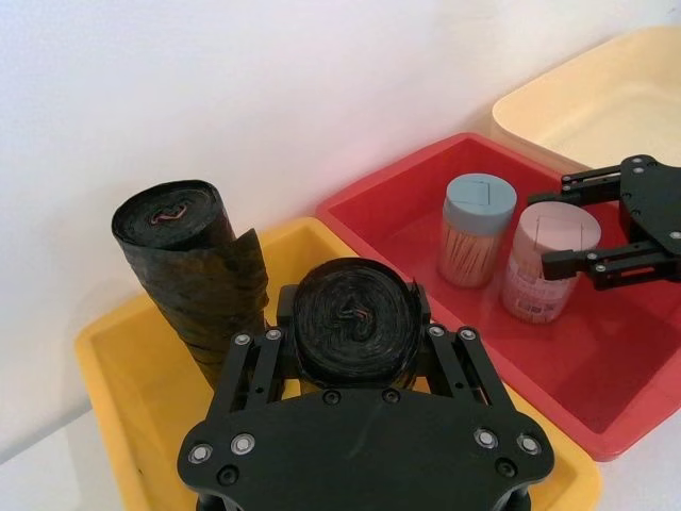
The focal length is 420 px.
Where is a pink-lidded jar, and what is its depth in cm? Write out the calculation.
Location: (549, 226)
Edges: (514, 315), (571, 206)
Size in the image = √((571 − 514)² + (315 − 206)²) = 123 px
Actual size ≈ 8.7 cm
Distance = focal length × actual size ÷ size in the image = 420 × 8.7 ÷ 123 = 29.7 cm
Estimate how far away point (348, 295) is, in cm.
15.4
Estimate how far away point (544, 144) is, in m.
0.489
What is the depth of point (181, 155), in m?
0.246
